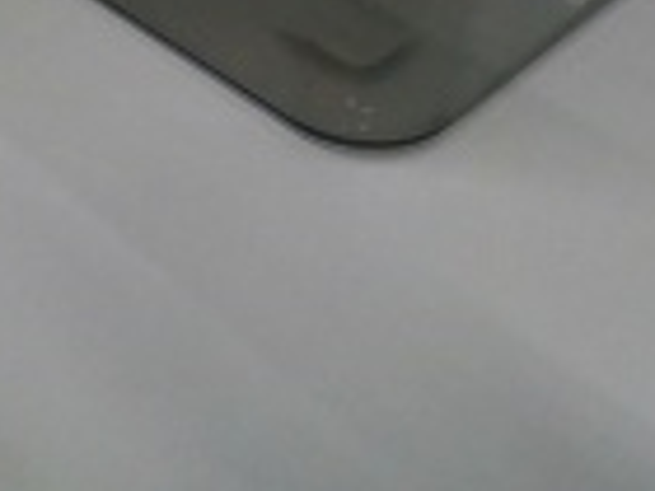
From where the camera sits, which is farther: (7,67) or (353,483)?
(7,67)

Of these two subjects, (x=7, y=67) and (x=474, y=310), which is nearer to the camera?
(x=474, y=310)

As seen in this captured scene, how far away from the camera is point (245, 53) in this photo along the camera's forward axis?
0.206 metres

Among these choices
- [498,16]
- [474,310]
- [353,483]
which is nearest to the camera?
[353,483]

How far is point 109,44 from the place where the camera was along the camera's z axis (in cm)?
20.6

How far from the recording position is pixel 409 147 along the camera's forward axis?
0.196 meters

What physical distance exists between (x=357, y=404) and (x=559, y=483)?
1.15 inches

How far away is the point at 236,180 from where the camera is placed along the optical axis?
185 millimetres

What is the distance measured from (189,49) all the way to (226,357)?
0.075m

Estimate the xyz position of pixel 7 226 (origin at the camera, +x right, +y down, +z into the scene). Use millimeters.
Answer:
(-56, -3, 172)

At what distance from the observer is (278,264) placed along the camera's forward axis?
0.174 meters

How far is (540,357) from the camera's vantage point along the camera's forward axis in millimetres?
168

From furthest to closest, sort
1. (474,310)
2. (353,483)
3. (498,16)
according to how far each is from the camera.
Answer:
(498,16) → (474,310) → (353,483)

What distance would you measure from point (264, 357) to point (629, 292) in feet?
0.200

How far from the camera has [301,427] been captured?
0.154m

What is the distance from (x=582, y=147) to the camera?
20.0 centimetres

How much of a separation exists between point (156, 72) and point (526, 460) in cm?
10.1

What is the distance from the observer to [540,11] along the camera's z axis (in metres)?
0.208

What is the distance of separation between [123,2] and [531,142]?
0.288 ft

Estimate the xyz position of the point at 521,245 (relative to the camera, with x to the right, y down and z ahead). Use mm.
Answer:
(31, 0, 182)

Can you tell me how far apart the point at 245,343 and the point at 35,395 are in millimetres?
34

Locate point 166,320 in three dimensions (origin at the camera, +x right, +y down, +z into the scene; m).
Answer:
(-0.026, 0.012, 0.164)
